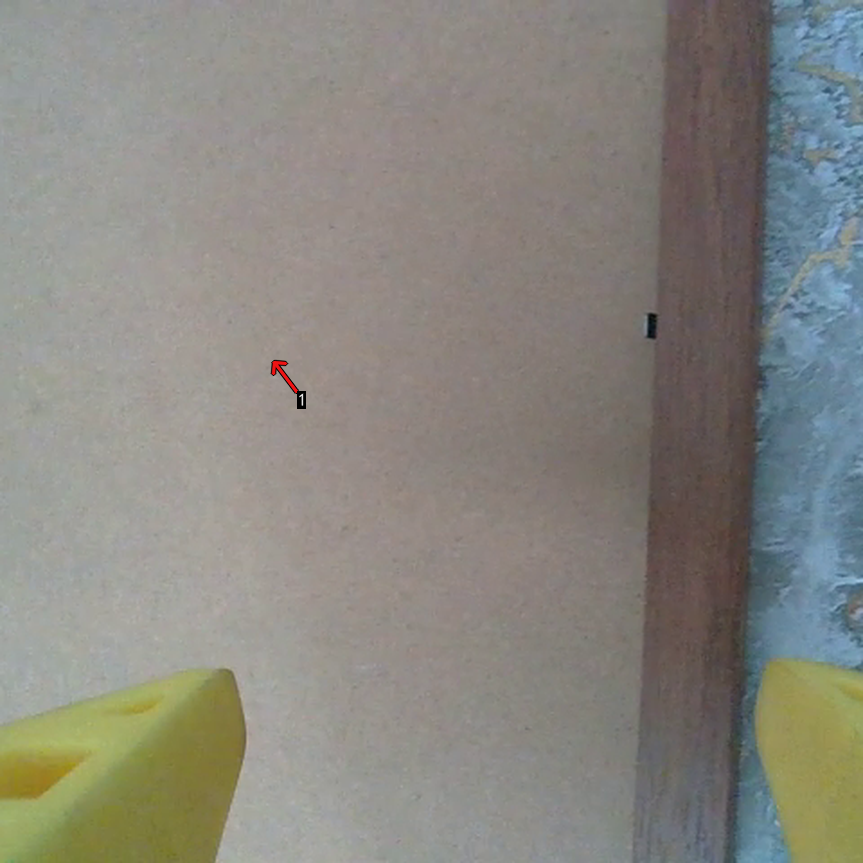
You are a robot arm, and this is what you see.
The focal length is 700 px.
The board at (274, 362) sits 3.7 inches from the gripper's fingertips.
